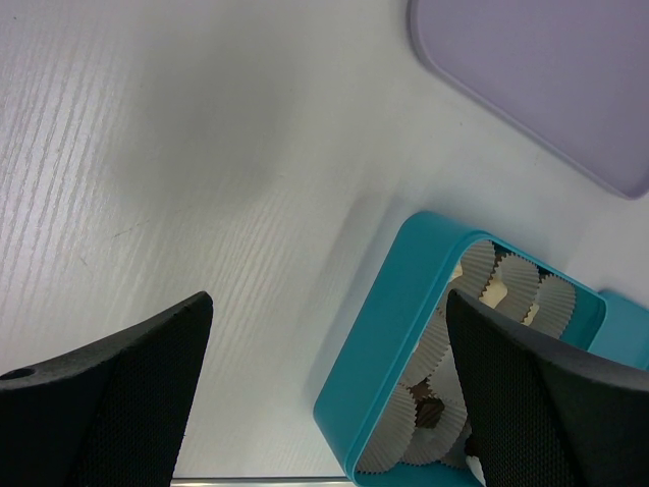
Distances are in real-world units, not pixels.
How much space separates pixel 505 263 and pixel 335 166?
0.163 metres

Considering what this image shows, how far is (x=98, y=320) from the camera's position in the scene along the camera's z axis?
21.6cm

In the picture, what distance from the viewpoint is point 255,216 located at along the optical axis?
0.234 meters

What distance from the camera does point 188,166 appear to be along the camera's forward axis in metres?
0.211

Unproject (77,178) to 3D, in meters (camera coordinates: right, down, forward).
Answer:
(-0.119, -0.031, 0.192)

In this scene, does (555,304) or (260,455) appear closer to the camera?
(260,455)

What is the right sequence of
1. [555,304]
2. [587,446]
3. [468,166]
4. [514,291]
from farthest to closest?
[555,304] > [514,291] > [468,166] > [587,446]

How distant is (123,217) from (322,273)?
0.122 metres

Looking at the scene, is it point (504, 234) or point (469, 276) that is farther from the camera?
point (504, 234)

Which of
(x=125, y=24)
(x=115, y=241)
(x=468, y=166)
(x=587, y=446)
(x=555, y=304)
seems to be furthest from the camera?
(x=555, y=304)

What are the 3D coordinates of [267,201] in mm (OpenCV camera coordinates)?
(-33, -25, 234)

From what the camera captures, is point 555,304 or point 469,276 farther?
point 555,304

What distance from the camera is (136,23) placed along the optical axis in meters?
0.184

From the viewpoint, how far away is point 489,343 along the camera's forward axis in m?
0.105

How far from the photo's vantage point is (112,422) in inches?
3.29

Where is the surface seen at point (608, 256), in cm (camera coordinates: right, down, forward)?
(28.5, 1.3, 39.1)

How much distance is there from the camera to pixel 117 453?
85mm

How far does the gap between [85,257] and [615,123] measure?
1.345 ft

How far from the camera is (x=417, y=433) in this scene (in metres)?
0.326

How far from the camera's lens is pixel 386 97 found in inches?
9.63

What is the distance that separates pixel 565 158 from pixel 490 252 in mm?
116

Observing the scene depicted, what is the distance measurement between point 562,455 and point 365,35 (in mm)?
223
